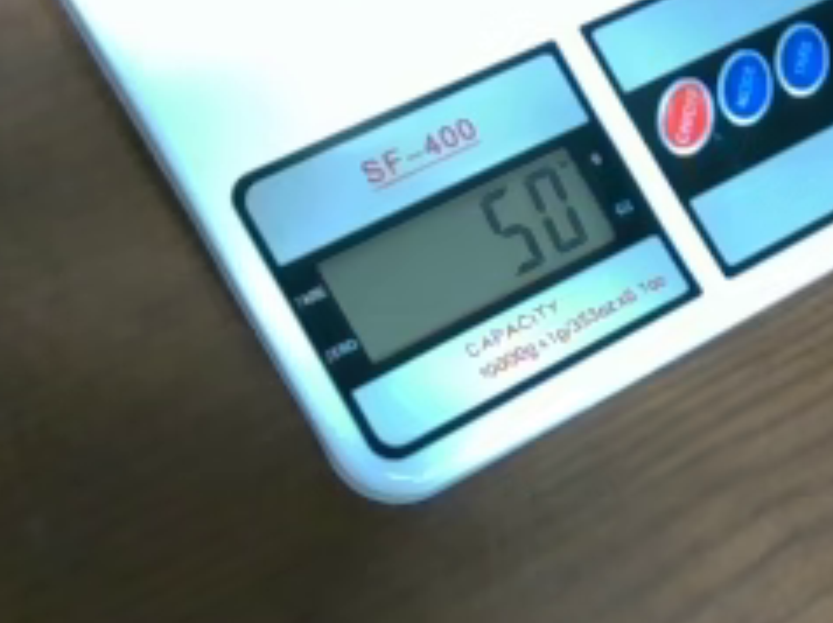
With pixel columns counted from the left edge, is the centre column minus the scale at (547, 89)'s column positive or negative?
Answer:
Negative
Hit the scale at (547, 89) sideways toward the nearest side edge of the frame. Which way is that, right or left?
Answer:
Right
